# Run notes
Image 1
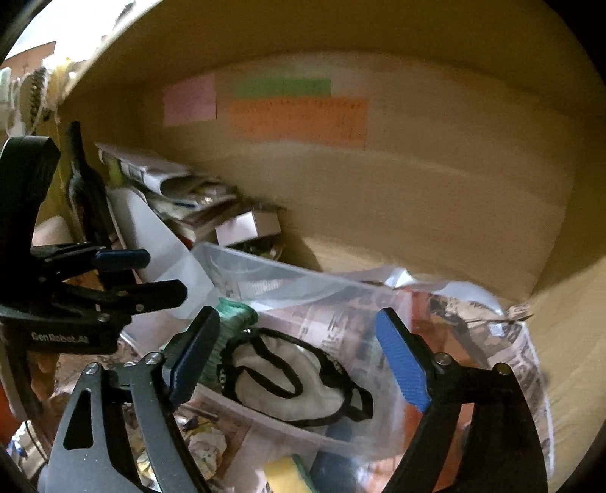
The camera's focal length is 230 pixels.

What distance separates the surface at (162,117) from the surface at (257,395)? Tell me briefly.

~489 millimetres

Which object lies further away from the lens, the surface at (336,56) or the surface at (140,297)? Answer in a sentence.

The surface at (336,56) is the more distant one.

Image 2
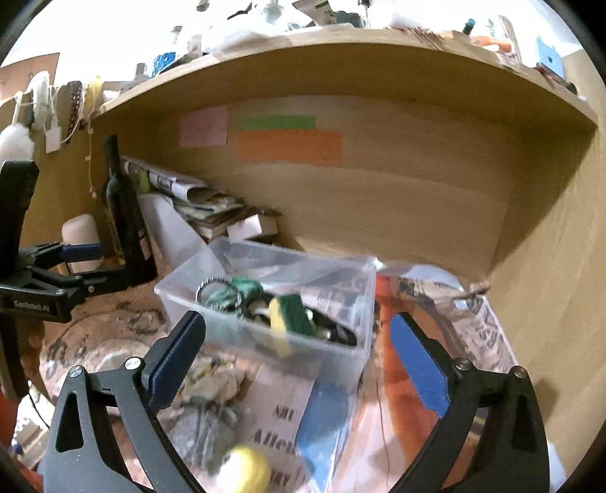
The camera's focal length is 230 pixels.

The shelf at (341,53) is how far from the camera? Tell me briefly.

147 millimetres or so.

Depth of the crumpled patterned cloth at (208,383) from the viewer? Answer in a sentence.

It's 175 millimetres away.

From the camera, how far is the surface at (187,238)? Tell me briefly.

382 millimetres.

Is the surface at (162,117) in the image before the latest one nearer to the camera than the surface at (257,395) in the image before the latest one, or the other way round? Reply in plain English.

The surface at (257,395) in the image before the latest one, it seems.

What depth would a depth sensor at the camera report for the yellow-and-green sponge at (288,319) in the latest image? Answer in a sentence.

The yellow-and-green sponge at (288,319) in the latest image sits about 237 millimetres away.

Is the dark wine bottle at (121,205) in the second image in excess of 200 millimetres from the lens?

Yep.

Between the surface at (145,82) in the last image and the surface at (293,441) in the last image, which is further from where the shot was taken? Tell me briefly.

The surface at (145,82) in the last image, by depth.

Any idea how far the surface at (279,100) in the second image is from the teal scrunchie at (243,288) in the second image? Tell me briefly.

Somewhere around 327 millimetres.

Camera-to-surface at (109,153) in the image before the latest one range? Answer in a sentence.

Its depth is about 265 millimetres.

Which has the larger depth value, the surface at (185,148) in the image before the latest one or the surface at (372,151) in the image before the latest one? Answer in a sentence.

The surface at (185,148) in the image before the latest one is the farther one.

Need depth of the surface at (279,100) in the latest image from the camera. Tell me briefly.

355 millimetres.

